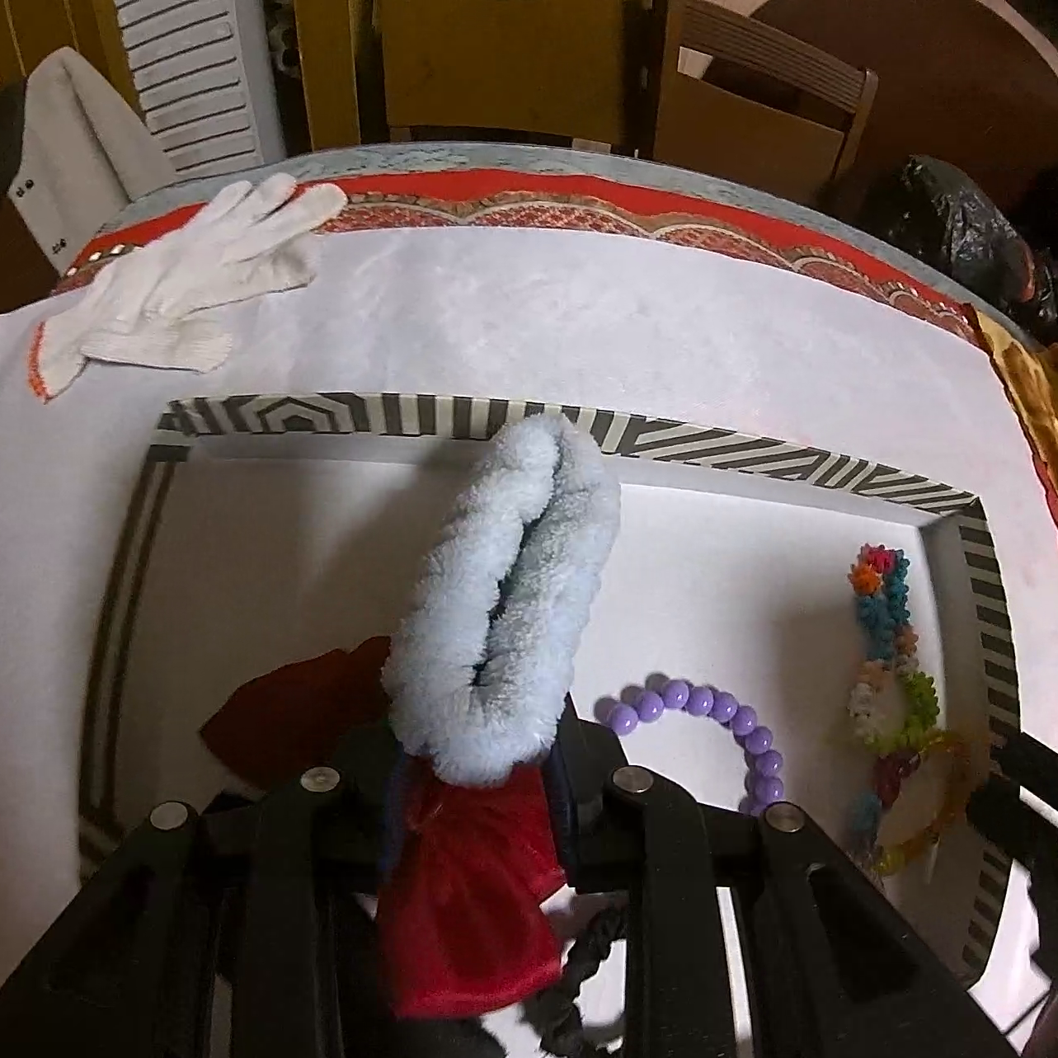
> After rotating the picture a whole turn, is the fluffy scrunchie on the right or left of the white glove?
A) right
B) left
A)
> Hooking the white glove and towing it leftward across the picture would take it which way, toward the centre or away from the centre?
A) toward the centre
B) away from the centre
B)
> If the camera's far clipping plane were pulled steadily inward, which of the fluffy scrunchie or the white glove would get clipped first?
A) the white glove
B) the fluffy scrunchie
A)
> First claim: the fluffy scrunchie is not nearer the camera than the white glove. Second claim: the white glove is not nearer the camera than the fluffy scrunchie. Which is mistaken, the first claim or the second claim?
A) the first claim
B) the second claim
A)
